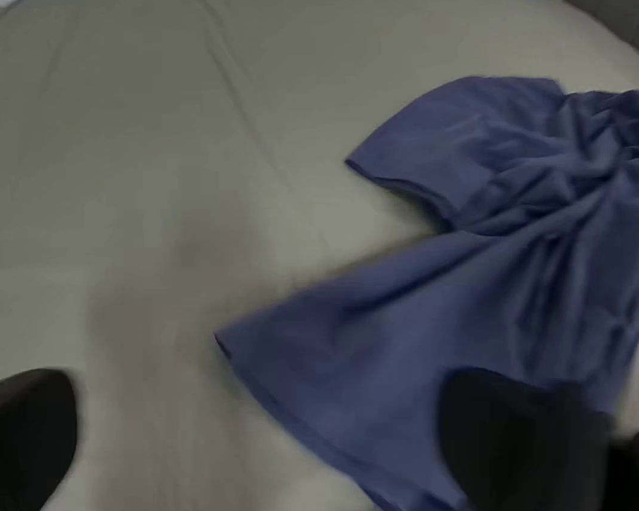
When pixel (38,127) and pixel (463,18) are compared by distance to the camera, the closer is pixel (38,127).
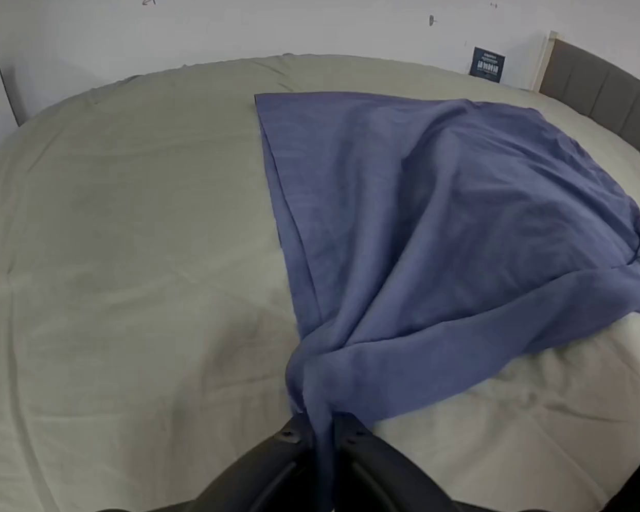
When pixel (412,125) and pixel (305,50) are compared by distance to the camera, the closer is pixel (412,125).
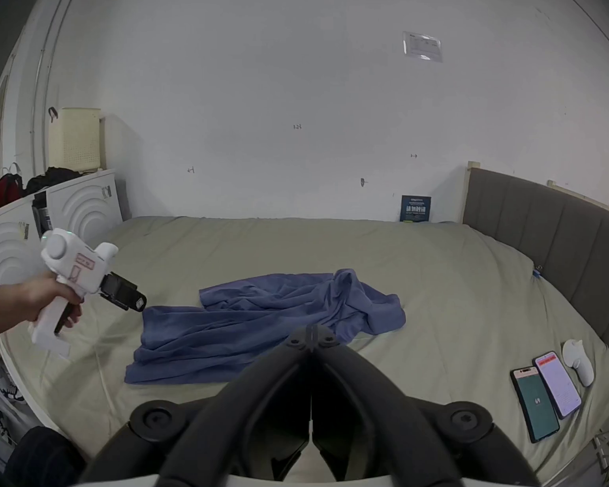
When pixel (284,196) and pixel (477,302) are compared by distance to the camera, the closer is pixel (477,302).
